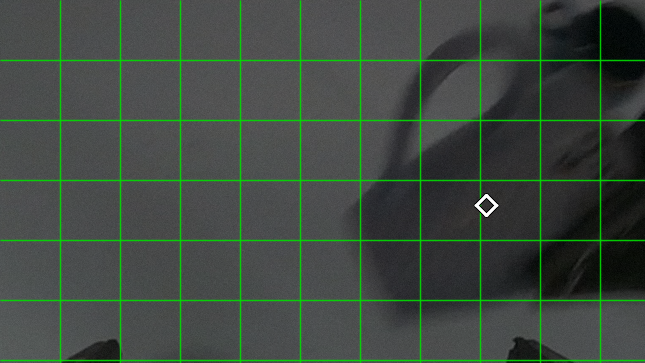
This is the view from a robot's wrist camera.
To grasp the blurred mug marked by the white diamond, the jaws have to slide right.
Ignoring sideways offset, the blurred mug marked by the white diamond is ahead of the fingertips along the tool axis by 65 millimetres.
